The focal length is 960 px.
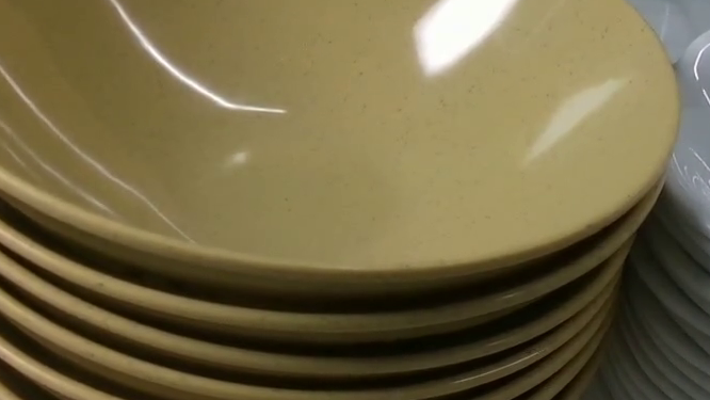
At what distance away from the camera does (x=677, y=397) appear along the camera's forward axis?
11.47 inches

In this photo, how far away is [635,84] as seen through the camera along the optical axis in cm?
29.3

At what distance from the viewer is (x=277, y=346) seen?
0.22 m

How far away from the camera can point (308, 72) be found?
36.9 cm

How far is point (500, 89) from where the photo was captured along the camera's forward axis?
13.50 inches

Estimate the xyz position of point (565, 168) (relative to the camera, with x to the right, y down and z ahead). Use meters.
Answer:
(0.066, -0.010, 0.299)

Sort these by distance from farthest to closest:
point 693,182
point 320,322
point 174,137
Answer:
point 174,137, point 693,182, point 320,322

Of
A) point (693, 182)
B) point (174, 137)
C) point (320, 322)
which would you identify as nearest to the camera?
point (320, 322)

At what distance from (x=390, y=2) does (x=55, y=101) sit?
0.13 m

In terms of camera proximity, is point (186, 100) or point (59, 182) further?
point (186, 100)

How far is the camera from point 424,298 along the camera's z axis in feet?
0.72

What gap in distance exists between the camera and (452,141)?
0.35 metres

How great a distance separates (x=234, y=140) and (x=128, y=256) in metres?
0.15

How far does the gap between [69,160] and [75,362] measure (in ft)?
0.30

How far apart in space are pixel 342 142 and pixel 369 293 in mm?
154

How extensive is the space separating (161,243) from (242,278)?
0.061 feet

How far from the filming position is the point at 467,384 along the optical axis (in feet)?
0.77

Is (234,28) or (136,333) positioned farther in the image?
(234,28)

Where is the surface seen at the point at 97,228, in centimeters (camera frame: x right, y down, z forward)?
(-5.5, 0.6, 21.2)

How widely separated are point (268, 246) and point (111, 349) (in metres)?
0.10

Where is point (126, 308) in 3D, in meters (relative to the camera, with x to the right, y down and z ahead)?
(-0.050, 0.024, 0.221)

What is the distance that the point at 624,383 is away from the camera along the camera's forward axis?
31.6 centimetres

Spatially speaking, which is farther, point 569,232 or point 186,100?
point 186,100
